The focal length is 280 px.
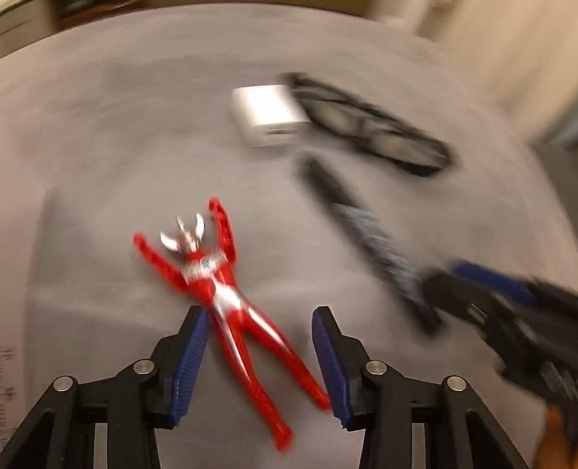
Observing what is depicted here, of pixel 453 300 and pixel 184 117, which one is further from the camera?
pixel 184 117

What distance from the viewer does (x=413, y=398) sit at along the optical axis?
0.223ft

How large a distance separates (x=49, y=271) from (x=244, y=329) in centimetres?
11.5

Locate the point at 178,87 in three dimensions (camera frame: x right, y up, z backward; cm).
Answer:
(-8.8, 12.4, -19.8)

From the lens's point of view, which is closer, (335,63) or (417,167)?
(417,167)

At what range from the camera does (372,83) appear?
0.266 metres

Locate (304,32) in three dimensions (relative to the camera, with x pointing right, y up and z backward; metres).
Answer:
(0.028, 0.265, -0.300)

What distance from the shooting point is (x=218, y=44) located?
24.5 cm

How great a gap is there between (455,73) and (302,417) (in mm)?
565

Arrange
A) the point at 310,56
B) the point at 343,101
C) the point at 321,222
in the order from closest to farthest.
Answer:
the point at 321,222, the point at 343,101, the point at 310,56

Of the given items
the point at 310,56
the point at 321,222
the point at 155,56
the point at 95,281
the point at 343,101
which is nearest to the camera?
the point at 95,281

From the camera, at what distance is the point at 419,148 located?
192 millimetres

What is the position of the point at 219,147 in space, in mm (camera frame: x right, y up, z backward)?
(-45, 58, -176)

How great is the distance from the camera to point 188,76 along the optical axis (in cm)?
20.8

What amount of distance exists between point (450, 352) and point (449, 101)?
12.65 inches

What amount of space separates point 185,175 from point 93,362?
0.119 m

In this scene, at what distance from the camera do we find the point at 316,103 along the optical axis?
18.5 cm

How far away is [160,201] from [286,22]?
328 millimetres

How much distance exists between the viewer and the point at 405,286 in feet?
0.515

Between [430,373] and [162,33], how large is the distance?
16.14 inches

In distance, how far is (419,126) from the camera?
248 mm

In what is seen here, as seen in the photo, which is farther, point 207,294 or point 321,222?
point 321,222

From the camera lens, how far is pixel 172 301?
0.127 m
